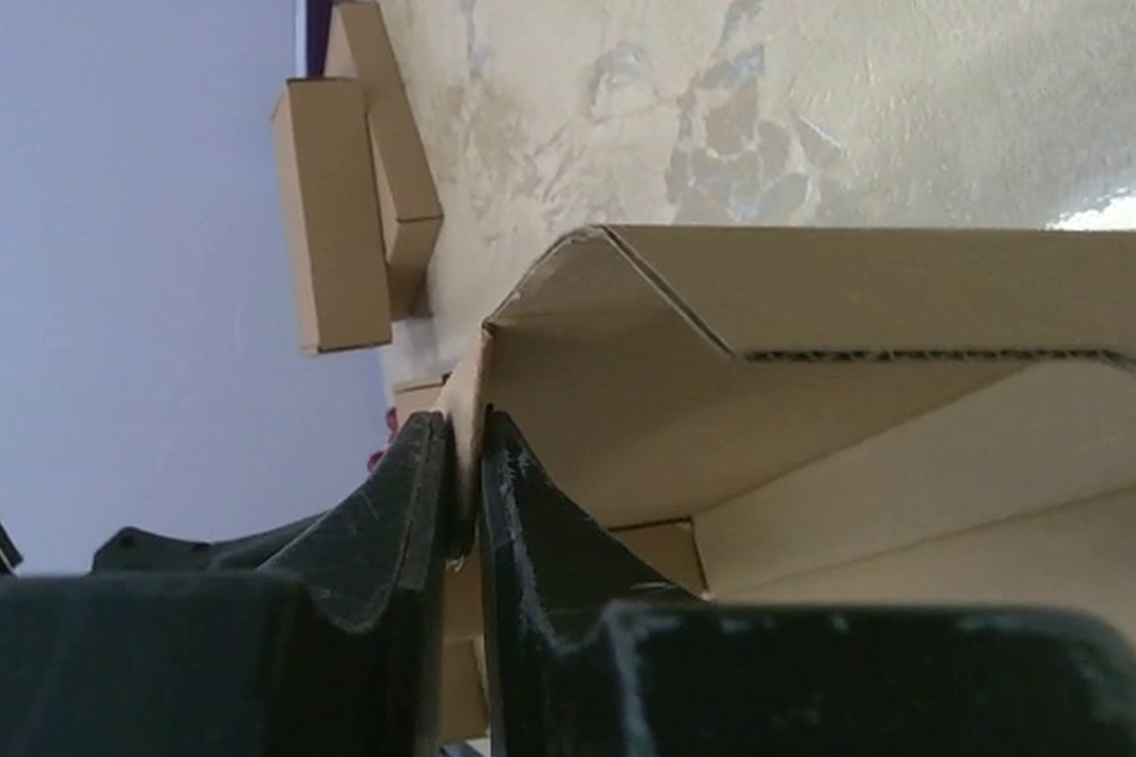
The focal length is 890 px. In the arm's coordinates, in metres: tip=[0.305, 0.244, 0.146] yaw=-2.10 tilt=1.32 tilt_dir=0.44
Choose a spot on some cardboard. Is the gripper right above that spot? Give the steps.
Cardboard: at (899, 413)
Where the gripper would land: (1007, 361)
Offset right in the image ≈ -0.023 m
Offset up in the image ≈ -0.020 m
Image right, in the arm's axes = (cos(yaw), sin(yaw)) = (cos(-2.10), sin(-2.10)) = (-0.505, -0.863)
Image up, in the arm's axes = (-sin(yaw), cos(yaw)) = (0.863, -0.505)
Move = offset right · image right + offset up · image up = -0.023 · (-0.505, -0.863) + (-0.020) · (0.863, -0.505) = (-0.006, 0.030) m
New position = tip + move = (0.305, 0.244) + (-0.006, 0.030) = (0.299, 0.274) m
Distance to move = √((-0.006)² + 0.030²) = 0.031 m
Lined up (within 0.02 m)? 0.031 ≥ 0.02, so no
